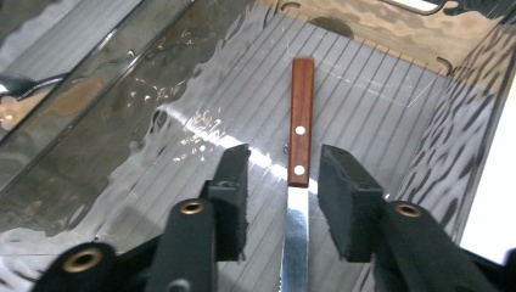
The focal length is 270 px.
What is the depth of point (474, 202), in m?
0.094
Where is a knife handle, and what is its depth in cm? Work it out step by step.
Pixel: (302, 102)
Opposite edges: (291, 121), (310, 122)
Size in pixels = √((310 − 291)² + (122 − 121)²) = 19 px
Real size ≈ 1.3 cm
Distance = focal length × real size / size in pixels = 270 × 1.3 / 19 = 18.5 cm
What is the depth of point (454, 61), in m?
0.194
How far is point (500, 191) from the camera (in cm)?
9.4
